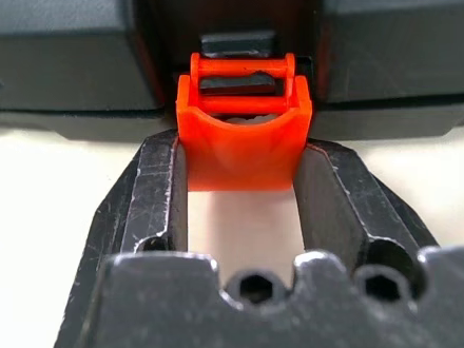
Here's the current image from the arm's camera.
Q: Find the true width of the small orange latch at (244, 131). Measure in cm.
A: about 2.7 centimetres
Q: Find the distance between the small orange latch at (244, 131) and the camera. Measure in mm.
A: about 84 millimetres
